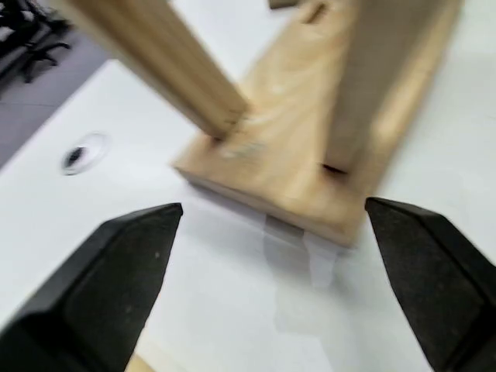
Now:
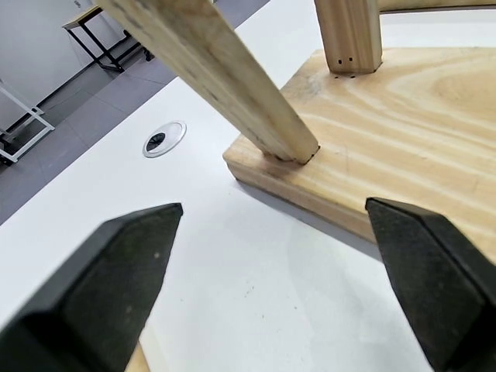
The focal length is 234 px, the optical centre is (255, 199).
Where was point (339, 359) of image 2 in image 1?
[300, 273]
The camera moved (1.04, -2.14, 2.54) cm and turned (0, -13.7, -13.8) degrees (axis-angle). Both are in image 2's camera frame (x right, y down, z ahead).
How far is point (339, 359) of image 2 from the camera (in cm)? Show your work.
Match in image 1: (300, 273)
Lens distortion: small
With the camera's turn undone = (300, 273) rotated by (0, 13.7, 13.8) degrees = (340, 294)
Disparity in y = 294 − 359 = -65 px
Pixels from centre = 294 − 199 = 95 px
Depth = (focal length × move down − pixels from centre × move ahead) ÷ disparity = (234 × (-2.14) − 95 × 2.54) ÷ (-65) = (-500.76 − 241.3) ÷ (-65) = -742.06 ÷ (-65) = 11.4 cm
